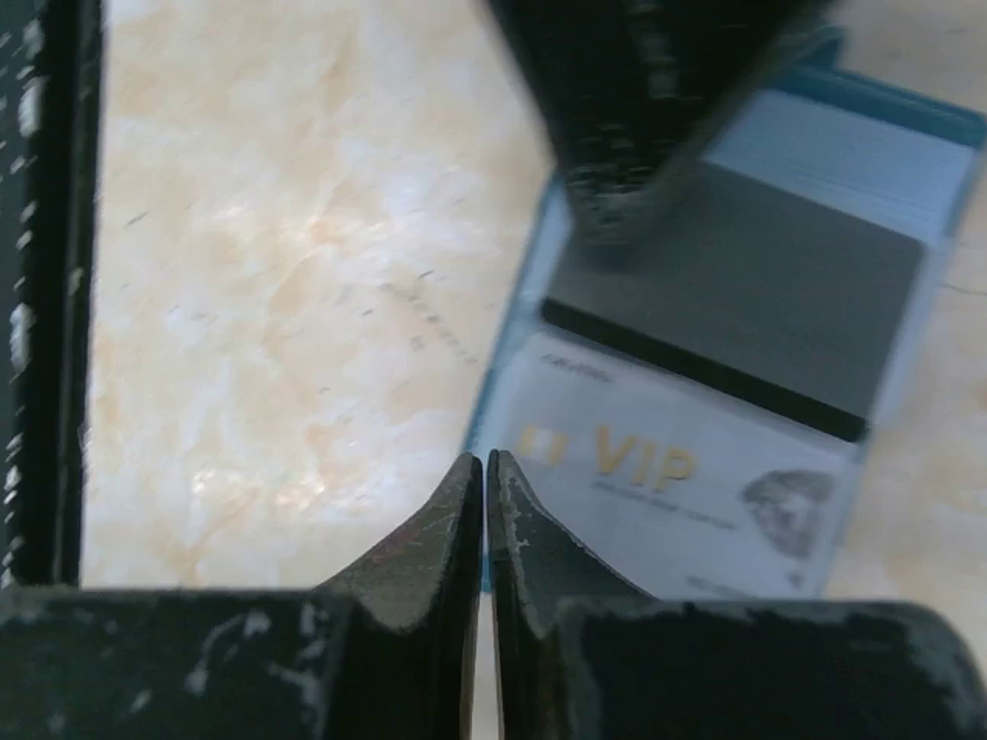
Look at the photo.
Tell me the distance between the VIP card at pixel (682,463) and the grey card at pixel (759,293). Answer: Best guess: 4.6 centimetres.
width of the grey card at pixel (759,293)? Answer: The grey card at pixel (759,293): about 6.9 centimetres.
